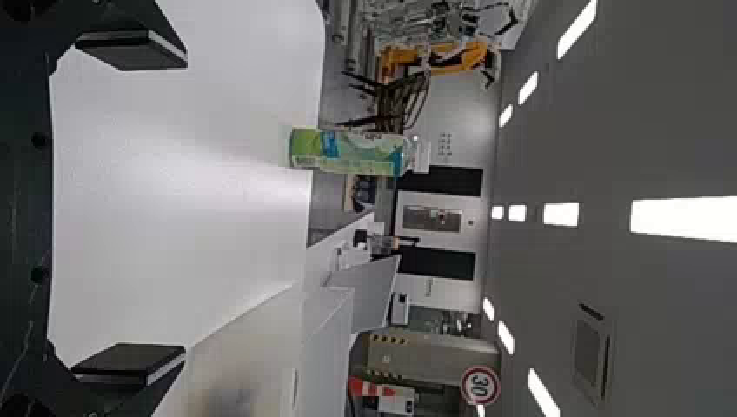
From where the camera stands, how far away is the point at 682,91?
2805 mm

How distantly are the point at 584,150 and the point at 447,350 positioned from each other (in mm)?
5059

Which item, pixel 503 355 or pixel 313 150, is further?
pixel 503 355

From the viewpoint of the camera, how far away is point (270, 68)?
42.0cm

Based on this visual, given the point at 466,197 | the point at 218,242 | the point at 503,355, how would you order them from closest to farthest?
the point at 218,242 < the point at 503,355 < the point at 466,197

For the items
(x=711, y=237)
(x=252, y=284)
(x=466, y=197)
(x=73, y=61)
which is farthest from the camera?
(x=466, y=197)

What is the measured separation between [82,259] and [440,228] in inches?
423.57

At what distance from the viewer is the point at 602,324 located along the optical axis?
3595mm

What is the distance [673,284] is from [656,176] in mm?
894

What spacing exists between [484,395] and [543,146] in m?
3.97

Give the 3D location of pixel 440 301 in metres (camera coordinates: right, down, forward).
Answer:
(2.040, 2.689, 10.703)

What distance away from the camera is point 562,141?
533.4 cm

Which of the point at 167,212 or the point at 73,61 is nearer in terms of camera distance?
the point at 73,61

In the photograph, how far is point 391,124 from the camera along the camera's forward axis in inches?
154.67

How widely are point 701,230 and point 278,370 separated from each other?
300.2 centimetres

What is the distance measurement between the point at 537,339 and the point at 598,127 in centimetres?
309.4

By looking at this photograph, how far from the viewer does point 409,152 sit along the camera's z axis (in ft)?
1.61

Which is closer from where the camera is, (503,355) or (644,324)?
(644,324)

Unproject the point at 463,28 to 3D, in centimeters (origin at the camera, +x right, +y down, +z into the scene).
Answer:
(89.7, -170.2, 356.0)

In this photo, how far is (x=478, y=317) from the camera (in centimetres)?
1047.0

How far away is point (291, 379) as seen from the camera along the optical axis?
29.9 centimetres

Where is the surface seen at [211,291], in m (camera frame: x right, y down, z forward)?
(-0.141, 0.075, 0.335)

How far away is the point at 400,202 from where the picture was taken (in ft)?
35.97
